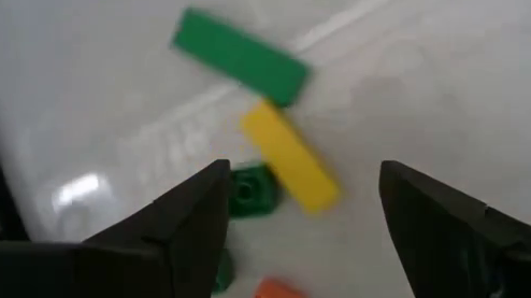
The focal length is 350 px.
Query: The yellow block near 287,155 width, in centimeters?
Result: about 2.7 cm
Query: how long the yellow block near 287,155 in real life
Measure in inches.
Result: about 3.1 in
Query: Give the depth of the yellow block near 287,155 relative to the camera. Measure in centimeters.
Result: about 21.6 cm
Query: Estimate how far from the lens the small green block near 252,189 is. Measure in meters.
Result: about 0.219 m
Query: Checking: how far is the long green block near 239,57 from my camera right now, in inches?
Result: about 8.7 in
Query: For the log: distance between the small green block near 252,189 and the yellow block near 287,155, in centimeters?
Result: about 3.1 cm
